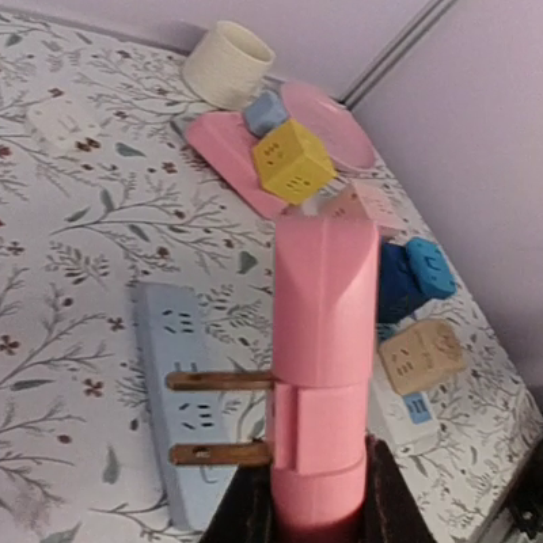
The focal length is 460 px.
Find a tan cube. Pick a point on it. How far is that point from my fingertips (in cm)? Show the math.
Where the fingertips would meet: at (316, 458), depth ≈ 9.4 cm
Tan cube: at (422, 356), depth ≈ 39.8 cm
Forward = object depth − fingertip depth = 39.8 − 9.4 = 30.4 cm
Right of the fingertips ≈ 9.6 cm
Down from the fingertips ≈ 6.7 cm
Distance = √(forward² + right² + down²) = √(30.4² + 9.6² + 6.7²) = 32.6 cm
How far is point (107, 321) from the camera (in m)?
0.305
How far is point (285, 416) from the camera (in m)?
0.066
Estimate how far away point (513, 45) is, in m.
0.752
